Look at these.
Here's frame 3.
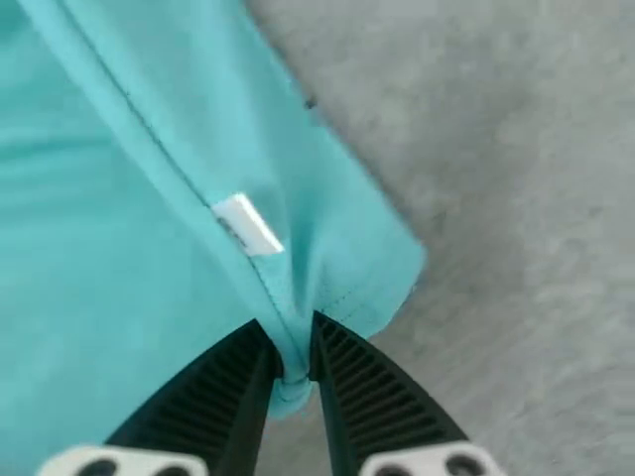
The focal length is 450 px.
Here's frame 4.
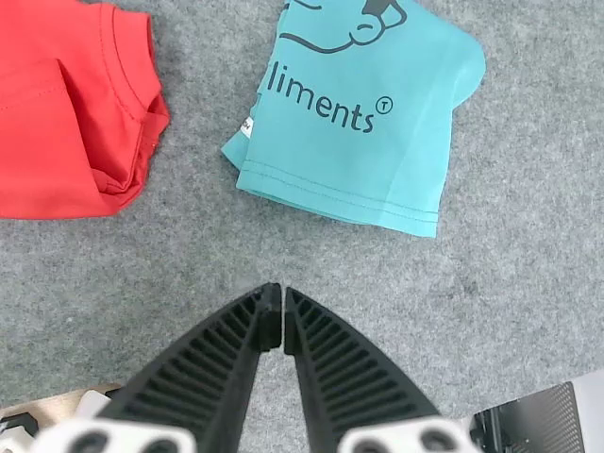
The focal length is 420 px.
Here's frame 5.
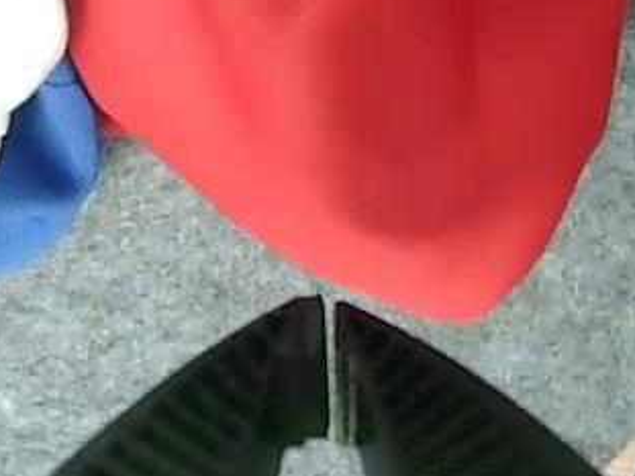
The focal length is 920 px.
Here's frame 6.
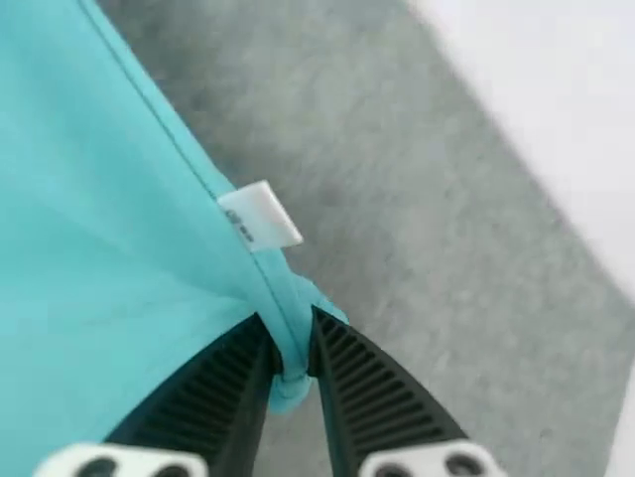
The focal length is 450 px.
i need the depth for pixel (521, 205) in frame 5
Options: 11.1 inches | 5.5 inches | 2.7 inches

5.5 inches

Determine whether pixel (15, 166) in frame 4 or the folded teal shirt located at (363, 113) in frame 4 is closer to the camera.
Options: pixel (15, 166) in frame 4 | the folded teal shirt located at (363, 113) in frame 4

pixel (15, 166) in frame 4

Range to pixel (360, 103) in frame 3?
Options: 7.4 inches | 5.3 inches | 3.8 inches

7.4 inches

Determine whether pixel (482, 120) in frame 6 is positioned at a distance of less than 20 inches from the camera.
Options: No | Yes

Yes

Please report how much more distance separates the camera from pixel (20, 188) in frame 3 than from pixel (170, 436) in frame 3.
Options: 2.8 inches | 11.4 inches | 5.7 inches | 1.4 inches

2.8 inches

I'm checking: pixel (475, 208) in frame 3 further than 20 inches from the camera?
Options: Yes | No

No

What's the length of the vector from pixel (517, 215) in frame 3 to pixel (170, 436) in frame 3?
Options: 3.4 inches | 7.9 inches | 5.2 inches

7.9 inches

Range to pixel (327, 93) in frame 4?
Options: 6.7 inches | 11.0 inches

11.0 inches

